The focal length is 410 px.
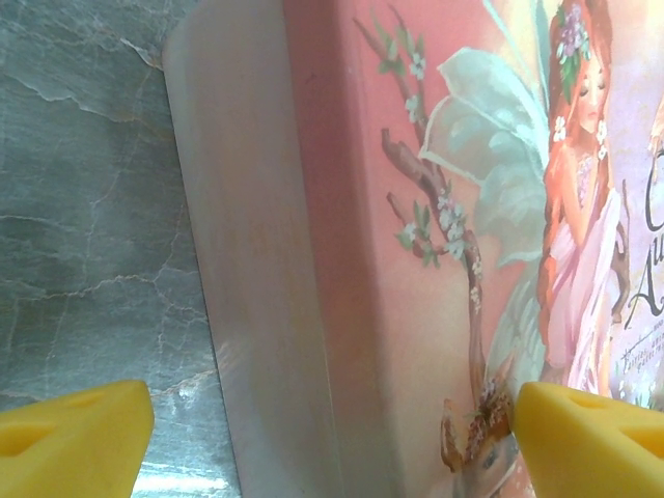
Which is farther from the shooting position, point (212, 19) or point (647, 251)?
point (647, 251)

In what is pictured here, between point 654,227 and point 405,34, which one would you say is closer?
point 405,34

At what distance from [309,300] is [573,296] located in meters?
0.071

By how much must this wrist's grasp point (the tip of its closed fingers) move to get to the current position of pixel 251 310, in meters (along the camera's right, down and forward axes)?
(-0.020, -0.019, 0.010)

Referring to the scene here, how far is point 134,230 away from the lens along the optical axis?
118mm

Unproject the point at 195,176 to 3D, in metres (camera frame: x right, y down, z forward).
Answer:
(-0.037, -0.021, 0.116)

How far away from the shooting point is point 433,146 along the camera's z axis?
6.7cm

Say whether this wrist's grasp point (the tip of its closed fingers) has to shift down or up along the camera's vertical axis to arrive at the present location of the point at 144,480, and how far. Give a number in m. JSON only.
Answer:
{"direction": "down", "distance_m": 0.038}

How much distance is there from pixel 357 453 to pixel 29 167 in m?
0.103

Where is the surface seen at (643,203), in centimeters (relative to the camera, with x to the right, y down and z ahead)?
(10.1, -1.5, 12.9)

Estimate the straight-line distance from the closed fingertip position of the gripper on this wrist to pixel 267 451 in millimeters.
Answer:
36

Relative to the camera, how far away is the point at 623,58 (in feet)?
0.351

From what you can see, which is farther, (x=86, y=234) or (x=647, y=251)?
(x=647, y=251)

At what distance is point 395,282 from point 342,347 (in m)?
0.015

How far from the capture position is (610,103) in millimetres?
105

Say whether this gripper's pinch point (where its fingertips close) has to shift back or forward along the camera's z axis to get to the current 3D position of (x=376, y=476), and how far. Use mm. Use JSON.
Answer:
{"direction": "back", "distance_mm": 22}

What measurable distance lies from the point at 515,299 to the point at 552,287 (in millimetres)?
18

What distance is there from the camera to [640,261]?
0.133 m

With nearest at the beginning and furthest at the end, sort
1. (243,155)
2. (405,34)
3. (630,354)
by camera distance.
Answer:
(405,34) → (243,155) → (630,354)

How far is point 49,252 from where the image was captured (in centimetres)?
10.6

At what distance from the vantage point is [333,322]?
0.230 ft

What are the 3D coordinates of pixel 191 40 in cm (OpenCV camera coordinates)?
(-3.4, -5.2, 10.1)

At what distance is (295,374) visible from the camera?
0.294 ft

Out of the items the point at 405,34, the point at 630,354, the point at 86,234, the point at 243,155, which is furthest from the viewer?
the point at 630,354

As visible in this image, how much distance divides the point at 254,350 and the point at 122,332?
4.3 cm

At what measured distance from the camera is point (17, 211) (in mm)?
101

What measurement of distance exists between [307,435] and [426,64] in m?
0.077
